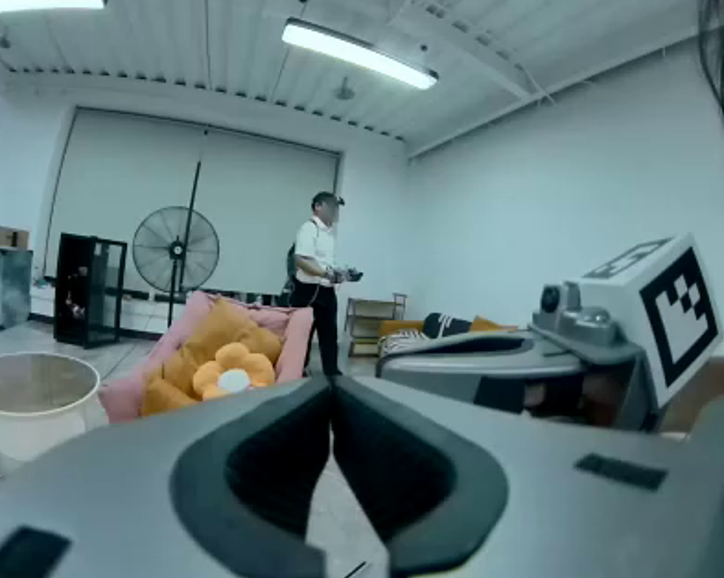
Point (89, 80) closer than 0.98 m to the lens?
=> nope
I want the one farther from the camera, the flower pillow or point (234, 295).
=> point (234, 295)
